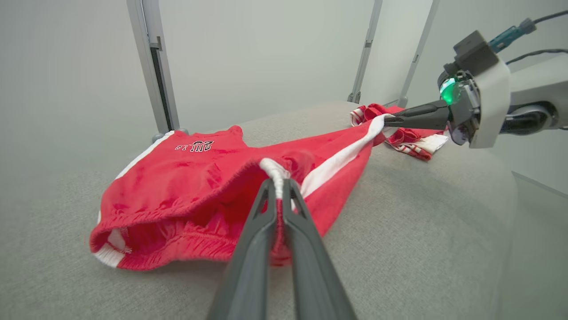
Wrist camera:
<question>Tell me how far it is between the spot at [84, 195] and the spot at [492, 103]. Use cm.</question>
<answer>47.7</answer>
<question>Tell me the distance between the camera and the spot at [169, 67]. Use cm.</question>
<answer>60.1</answer>
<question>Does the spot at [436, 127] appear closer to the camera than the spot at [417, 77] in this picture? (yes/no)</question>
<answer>Yes.</answer>
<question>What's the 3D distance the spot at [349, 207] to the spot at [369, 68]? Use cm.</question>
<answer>119.3</answer>
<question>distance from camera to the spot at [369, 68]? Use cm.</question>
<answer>121.4</answer>
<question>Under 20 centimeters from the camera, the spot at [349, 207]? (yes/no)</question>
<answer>No.</answer>
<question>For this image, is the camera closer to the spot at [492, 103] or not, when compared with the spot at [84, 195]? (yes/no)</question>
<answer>Yes.</answer>
